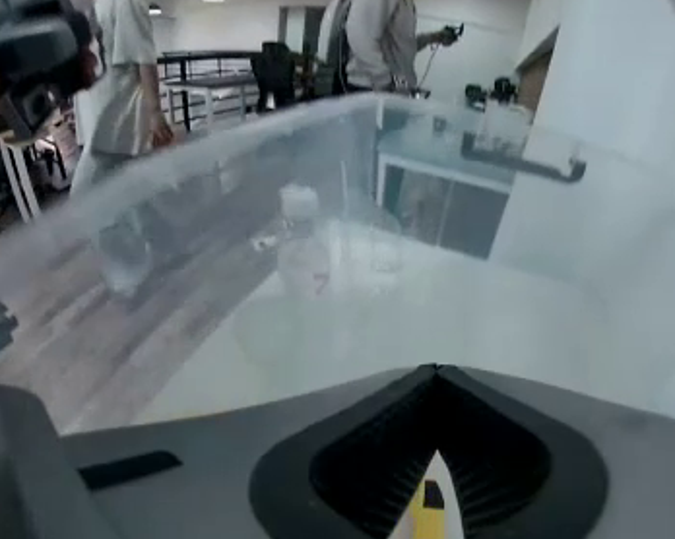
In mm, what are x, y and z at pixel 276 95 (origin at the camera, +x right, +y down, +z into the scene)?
(-688, -1669, 2708)

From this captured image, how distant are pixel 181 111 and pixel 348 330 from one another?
13.218 ft

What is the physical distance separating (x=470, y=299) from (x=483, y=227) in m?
0.128

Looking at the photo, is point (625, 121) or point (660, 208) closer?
point (660, 208)

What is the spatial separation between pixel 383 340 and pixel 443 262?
0.208m

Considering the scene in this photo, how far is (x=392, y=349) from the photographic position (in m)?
0.406

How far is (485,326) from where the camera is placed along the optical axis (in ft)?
1.380

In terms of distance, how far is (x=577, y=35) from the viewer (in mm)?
313

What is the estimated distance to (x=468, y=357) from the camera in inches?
15.17

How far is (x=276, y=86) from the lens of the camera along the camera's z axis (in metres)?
2.629

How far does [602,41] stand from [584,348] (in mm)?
571

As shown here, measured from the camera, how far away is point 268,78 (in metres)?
2.584

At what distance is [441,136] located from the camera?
0.336 metres

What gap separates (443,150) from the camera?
0.348 metres

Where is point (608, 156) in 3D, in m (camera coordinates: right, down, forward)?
(0.332, -0.142, 0.245)

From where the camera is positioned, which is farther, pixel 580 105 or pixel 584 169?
pixel 580 105

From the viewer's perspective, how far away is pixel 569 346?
370mm

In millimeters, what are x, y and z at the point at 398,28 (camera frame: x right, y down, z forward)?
(197, -1061, 1032)

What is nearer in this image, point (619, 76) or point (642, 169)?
point (642, 169)

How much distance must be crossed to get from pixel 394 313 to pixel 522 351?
8.22 inches

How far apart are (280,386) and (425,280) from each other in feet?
0.951
